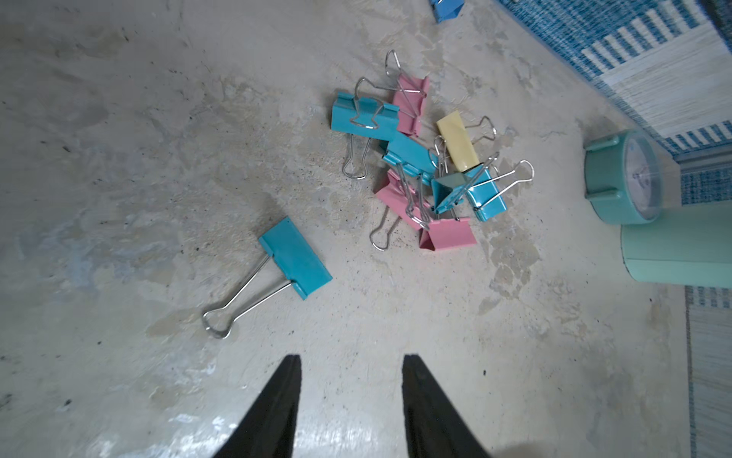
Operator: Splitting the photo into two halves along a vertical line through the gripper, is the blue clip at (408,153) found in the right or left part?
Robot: Right.
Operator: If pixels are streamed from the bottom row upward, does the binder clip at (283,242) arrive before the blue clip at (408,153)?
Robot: Yes.
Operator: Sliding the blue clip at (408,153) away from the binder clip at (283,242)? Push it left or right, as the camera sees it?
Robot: Right.
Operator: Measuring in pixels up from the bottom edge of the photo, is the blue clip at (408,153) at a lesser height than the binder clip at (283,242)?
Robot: No.
